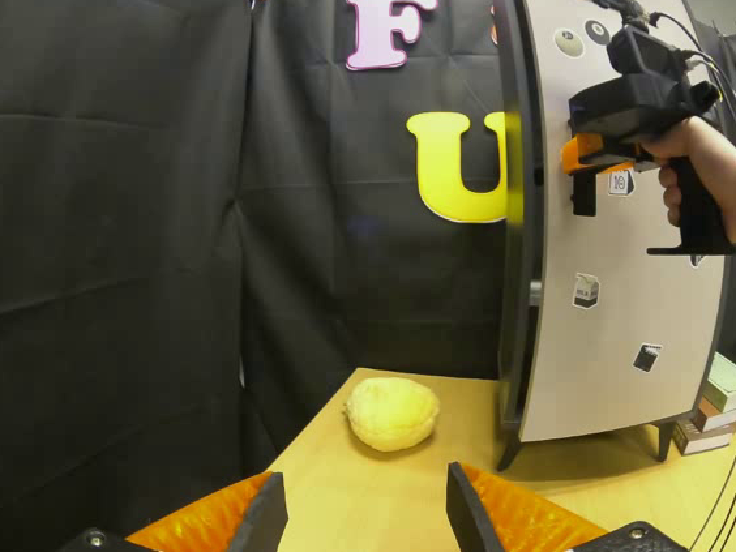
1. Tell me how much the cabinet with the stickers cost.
The photo can't show what the cabinet cost, so I can't tell.
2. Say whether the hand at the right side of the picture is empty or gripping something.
The hand is gripping a black handheld device.
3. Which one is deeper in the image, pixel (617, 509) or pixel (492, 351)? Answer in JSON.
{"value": "pixel (492, 351)"}
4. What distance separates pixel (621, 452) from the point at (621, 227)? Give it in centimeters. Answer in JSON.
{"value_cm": 45.2}
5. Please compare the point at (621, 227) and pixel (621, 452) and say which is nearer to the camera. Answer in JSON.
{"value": "point at (621, 227)"}
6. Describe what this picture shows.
A gripper with orange-padded fingers faces a wooden table with a yellow, lemon-like object on it, beside a pale cabinet with stickers and a hand holding a black and orange device, in front of a black curtain with colorful letters.
